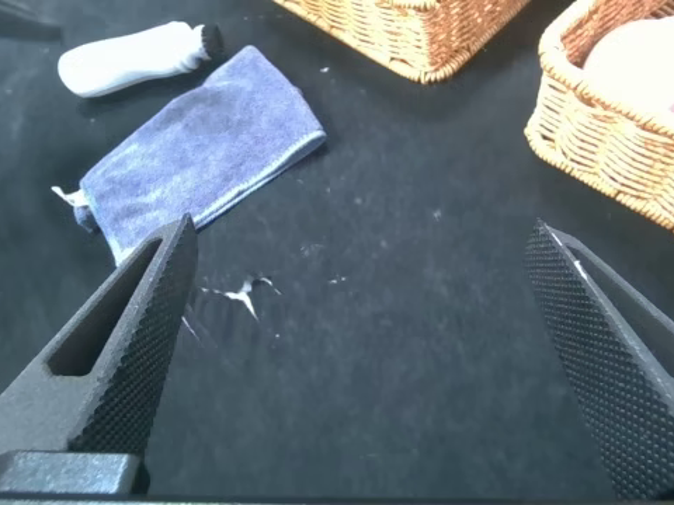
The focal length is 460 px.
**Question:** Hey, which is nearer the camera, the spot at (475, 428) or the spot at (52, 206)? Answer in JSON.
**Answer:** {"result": "spot at (475, 428)"}

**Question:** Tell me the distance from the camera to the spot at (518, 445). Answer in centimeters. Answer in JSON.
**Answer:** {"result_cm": 21.8}

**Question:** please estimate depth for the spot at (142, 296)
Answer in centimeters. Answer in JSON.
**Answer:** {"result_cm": 9.4}

